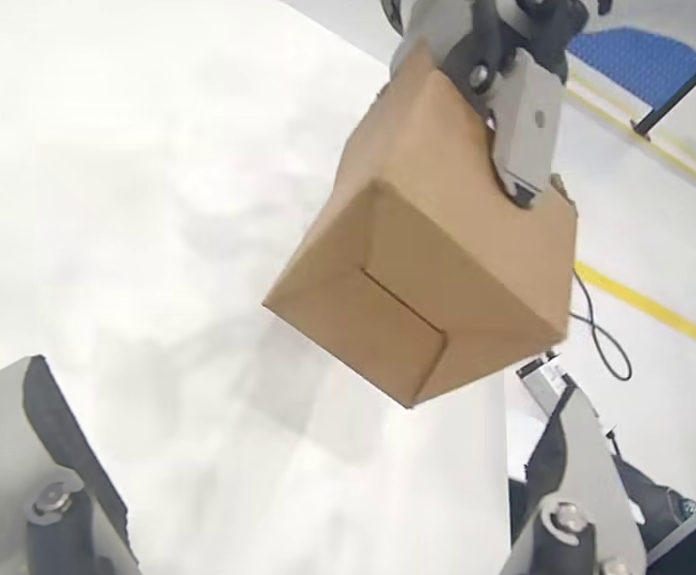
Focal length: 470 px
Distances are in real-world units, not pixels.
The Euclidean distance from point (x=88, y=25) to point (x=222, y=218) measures 22.2 cm.
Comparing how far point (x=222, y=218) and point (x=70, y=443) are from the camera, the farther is point (x=222, y=218).
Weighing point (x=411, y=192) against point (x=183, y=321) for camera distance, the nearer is point (x=411, y=192).
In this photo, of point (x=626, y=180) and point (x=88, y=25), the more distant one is point (x=626, y=180).
